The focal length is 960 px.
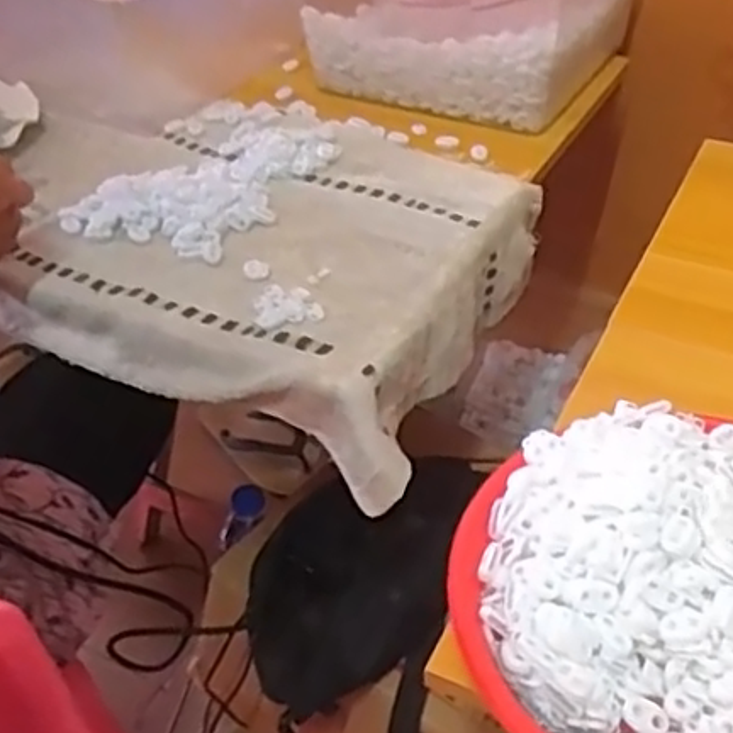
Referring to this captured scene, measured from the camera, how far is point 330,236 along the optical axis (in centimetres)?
75.0

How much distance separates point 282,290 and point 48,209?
23.7cm

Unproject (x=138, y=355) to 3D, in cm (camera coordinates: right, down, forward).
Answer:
(-16.2, -0.8, 69.6)

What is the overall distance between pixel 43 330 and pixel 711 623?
515 mm

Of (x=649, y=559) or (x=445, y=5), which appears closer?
(x=649, y=559)

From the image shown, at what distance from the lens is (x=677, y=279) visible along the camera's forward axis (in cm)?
69.8

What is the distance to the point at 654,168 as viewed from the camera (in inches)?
43.15

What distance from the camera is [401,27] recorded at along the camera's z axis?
923mm

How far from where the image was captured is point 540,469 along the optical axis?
513 millimetres

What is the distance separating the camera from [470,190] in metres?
0.78

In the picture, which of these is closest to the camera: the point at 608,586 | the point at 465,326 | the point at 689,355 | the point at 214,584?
the point at 608,586

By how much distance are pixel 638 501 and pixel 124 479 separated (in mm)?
493

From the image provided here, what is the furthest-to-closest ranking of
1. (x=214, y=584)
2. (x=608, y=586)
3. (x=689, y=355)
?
(x=214, y=584)
(x=689, y=355)
(x=608, y=586)

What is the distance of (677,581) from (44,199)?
23.89 inches

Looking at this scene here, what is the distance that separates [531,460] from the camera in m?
0.52

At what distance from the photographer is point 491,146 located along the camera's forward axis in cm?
83.7

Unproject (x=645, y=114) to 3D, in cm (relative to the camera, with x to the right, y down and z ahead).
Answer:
(31.4, -28.4, 106.2)

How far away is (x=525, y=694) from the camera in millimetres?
446

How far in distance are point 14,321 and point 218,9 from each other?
0.33 meters

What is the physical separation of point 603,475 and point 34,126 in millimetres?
607

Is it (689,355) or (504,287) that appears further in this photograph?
(504,287)

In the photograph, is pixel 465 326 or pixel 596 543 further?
pixel 465 326

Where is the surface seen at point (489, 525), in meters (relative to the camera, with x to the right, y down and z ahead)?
(0.065, 0.083, 0.506)
